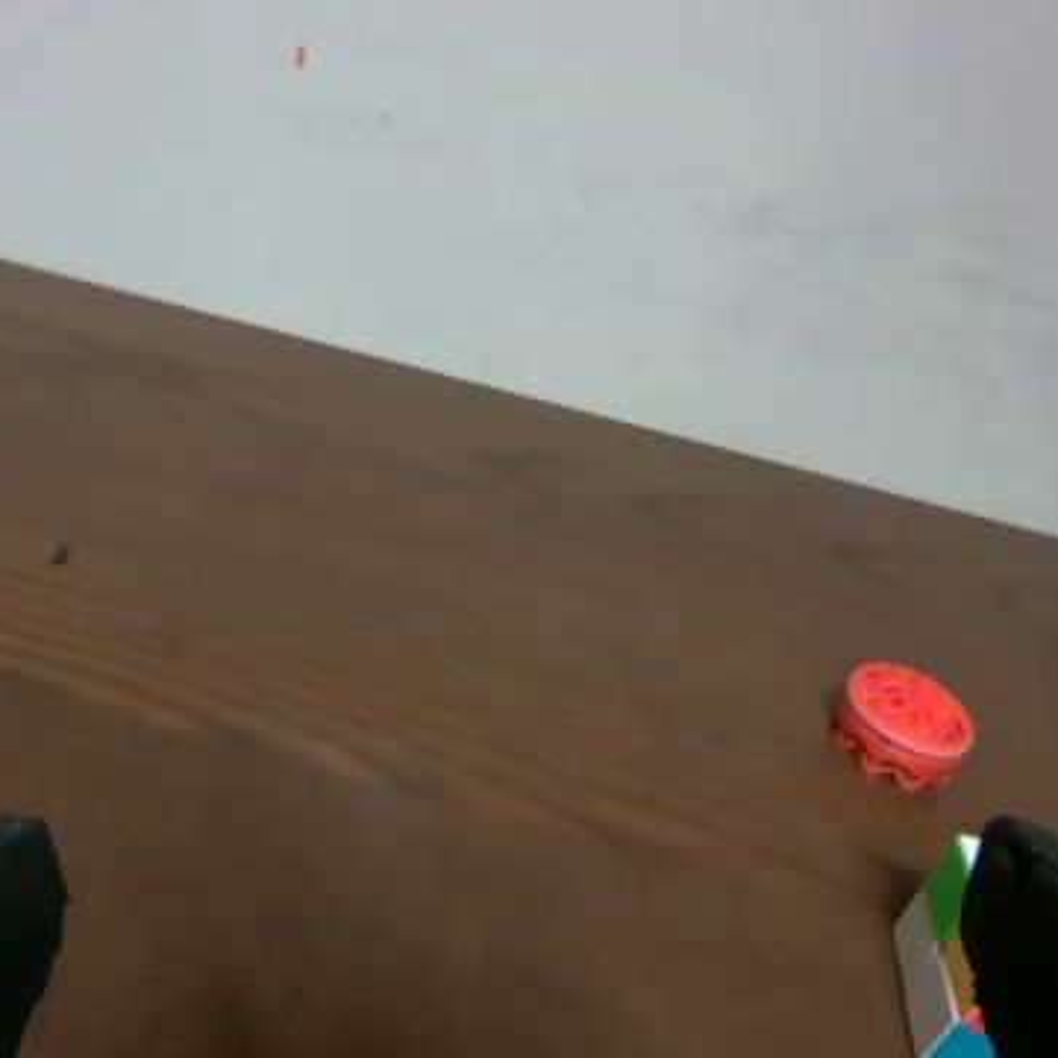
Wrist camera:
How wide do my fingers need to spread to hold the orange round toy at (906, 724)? I'd put it at 4.7 centimetres.
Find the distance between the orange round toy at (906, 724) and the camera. It's roughly 37.5 centimetres from the lens.
